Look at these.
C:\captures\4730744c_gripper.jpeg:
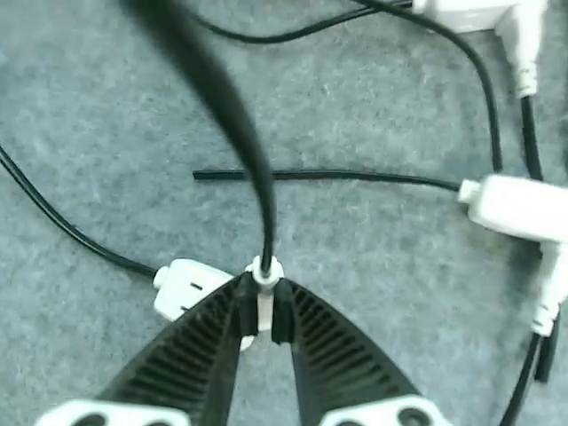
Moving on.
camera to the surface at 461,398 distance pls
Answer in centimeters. 18.0 cm
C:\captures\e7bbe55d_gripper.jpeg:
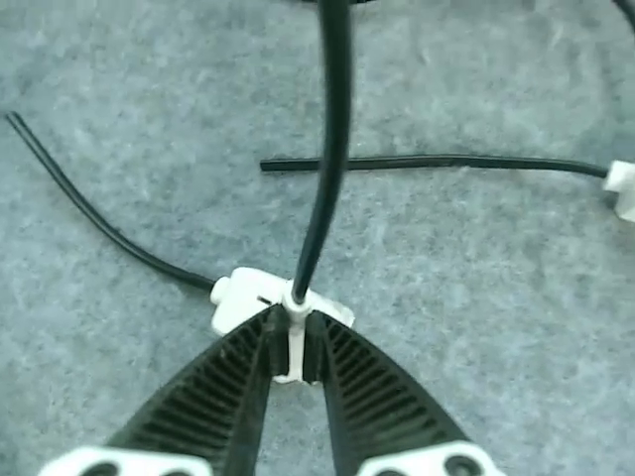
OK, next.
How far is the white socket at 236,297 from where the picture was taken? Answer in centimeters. 16.8 cm
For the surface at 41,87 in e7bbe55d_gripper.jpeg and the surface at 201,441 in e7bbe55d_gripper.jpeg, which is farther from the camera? the surface at 41,87 in e7bbe55d_gripper.jpeg
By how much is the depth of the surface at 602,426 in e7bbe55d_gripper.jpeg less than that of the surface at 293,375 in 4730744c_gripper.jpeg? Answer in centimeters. 3.8 cm
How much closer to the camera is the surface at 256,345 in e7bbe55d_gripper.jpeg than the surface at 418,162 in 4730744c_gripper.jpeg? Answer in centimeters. 8.4 cm
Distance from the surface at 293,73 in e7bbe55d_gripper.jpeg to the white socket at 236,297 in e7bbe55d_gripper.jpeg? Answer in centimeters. 9.9 cm
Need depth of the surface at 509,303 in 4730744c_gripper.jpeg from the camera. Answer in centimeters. 18.1 cm
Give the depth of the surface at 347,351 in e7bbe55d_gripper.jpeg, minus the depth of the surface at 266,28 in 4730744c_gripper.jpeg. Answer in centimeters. -10.2 cm
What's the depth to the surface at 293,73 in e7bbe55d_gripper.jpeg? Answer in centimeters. 19.4 cm
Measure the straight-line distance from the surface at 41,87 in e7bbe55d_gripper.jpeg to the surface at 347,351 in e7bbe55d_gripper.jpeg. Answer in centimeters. 21.0 cm
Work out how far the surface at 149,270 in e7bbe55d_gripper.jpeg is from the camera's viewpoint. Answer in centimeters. 19.7 cm
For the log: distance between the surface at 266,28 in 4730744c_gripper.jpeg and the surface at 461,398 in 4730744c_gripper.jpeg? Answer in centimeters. 20.4 cm
